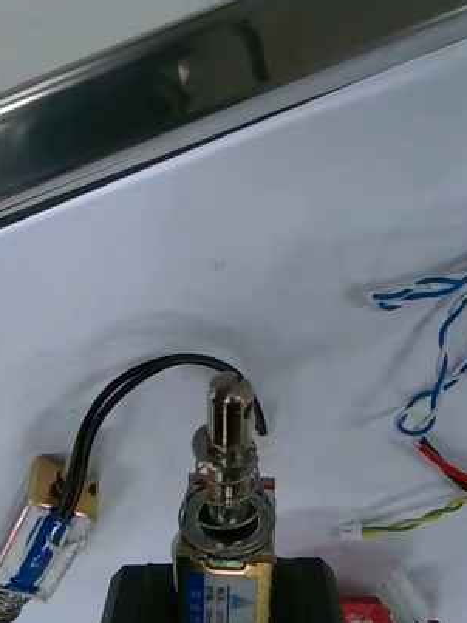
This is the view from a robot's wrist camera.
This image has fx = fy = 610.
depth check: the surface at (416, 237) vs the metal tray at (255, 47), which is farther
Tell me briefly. The surface at (416, 237).
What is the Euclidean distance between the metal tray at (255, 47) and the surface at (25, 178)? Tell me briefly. Close to 3.4 centimeters.
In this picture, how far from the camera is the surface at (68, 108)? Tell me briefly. The camera is 7.6 centimeters from the surface at (68, 108).
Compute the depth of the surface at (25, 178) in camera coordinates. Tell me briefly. I'd estimate 7.9 centimeters.
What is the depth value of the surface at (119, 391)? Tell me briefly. Around 13.0 centimeters.
